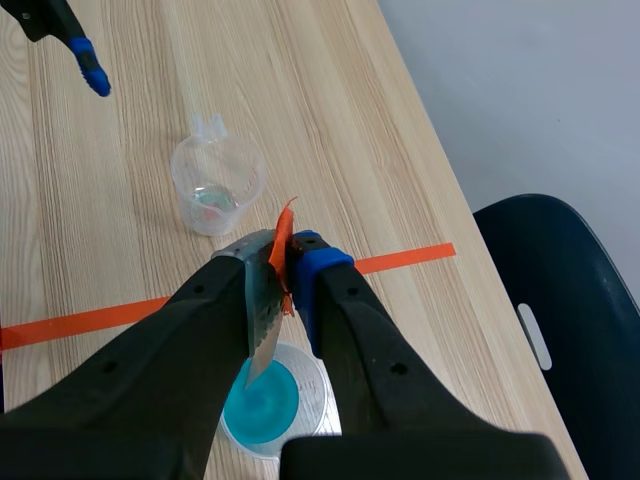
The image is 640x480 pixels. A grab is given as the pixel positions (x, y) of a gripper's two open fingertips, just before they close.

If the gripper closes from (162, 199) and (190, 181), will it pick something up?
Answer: Yes

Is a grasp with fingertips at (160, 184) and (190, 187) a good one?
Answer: Yes

